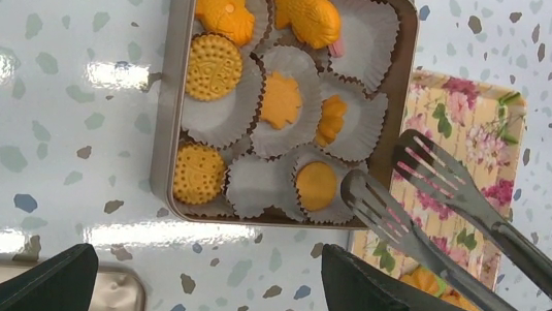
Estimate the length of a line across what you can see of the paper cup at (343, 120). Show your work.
Real span ≈ 6.0 cm
Edges: (330, 153), (358, 85)
Span in the image = √((358 - 330)² + (153 - 85)²) = 74 px
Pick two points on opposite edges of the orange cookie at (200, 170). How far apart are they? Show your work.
Real span ≈ 4.5 cm
Edges: (195, 204), (204, 145)
Span in the image = √((204 - 195)² + (204 - 145)²) = 60 px
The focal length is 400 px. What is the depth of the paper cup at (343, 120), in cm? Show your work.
Depth = focal length × real span / span in the image = 400 × 6.0 / 74 = 32.4 cm
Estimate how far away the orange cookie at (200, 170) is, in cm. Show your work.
Depth = focal length × real span / span in the image = 400 × 4.5 / 60 = 30.0 cm
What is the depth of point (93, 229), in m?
0.298
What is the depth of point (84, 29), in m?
0.276
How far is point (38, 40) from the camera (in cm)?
26.7
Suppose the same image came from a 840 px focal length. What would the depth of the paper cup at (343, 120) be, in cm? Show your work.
Depth = focal length × real span / span in the image = 840 × 6.0 / 74 = 68.1 cm
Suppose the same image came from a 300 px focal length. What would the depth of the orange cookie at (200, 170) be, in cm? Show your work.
Depth = focal length × real span / span in the image = 300 × 4.5 / 60 = 22.5 cm
